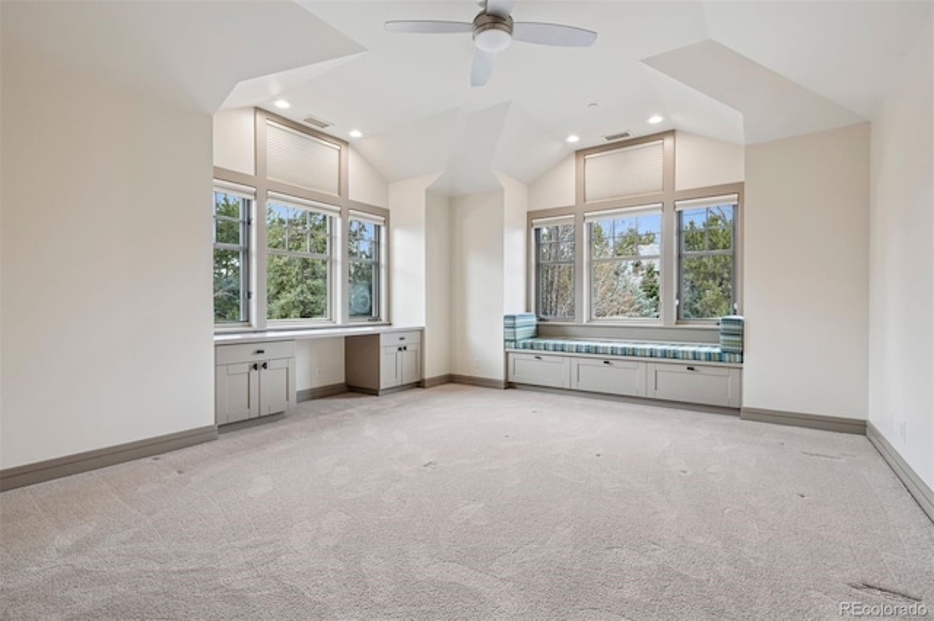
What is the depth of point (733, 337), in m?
4.664
